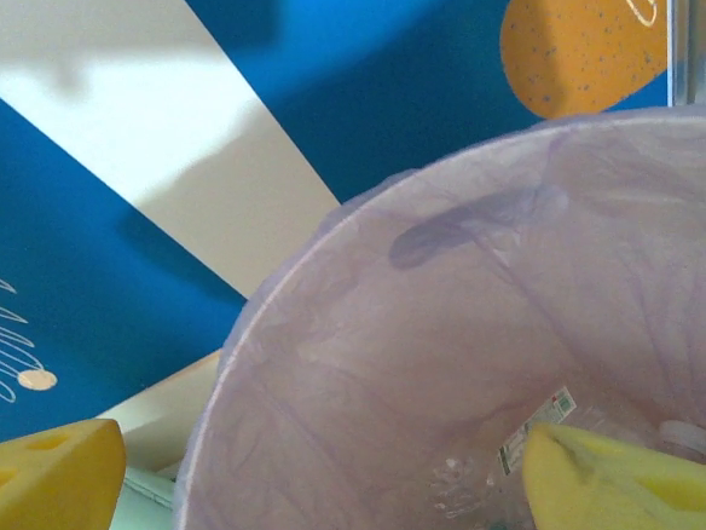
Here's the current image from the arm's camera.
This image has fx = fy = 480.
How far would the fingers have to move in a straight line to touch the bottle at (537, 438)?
Roughly 4.1 centimetres.
